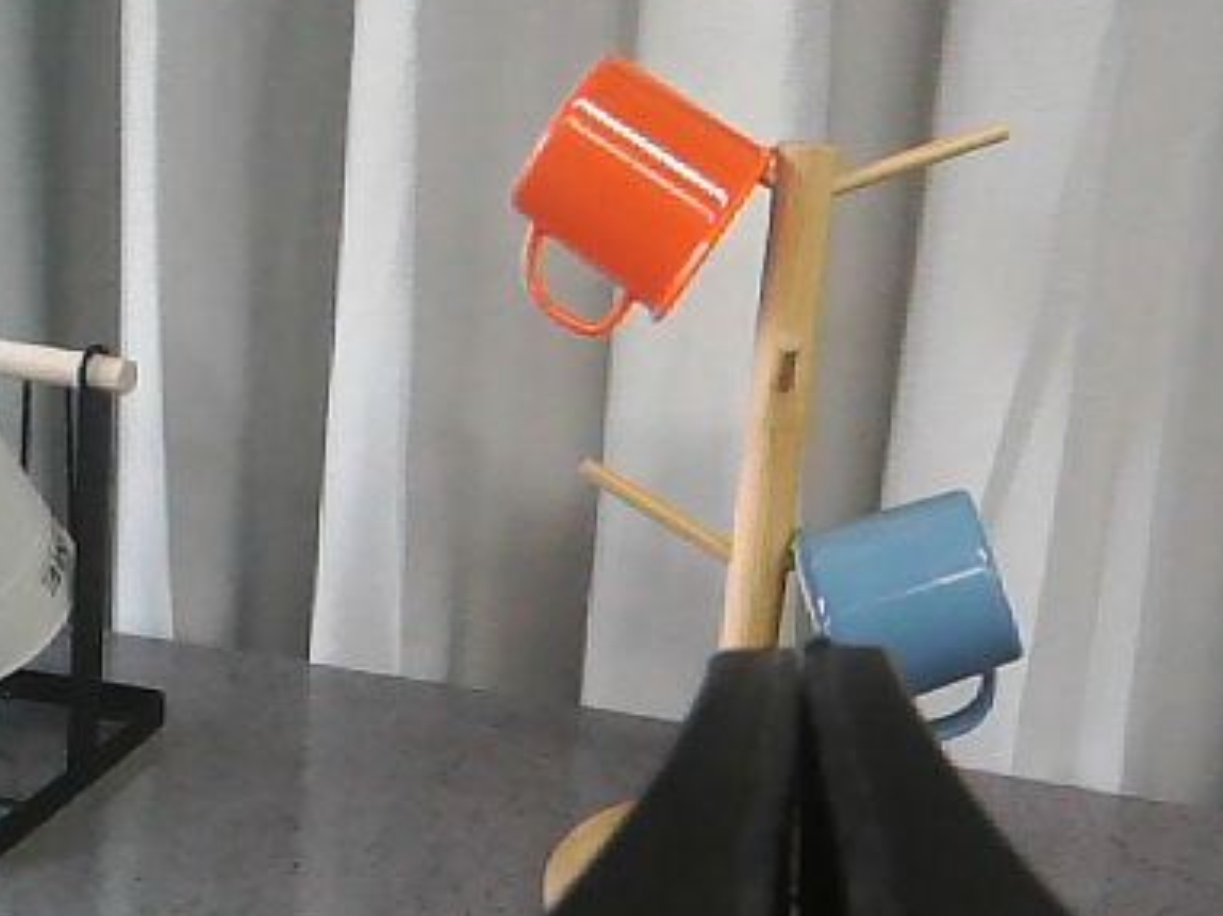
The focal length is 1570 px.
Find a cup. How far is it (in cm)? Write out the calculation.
Pixel: (637, 180)
Endpoints: (538, 151), (700, 259)
Size in pixels = sqrt((700 - 538)^2 + (259 - 151)^2) = 195 px
True size: about 6.6 cm
Depth = focal length * true size / size in pixels = 1570 * 6.6 / 195 = 53.1 cm
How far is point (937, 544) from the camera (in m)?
0.563
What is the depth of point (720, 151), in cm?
53.7
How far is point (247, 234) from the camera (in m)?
0.757
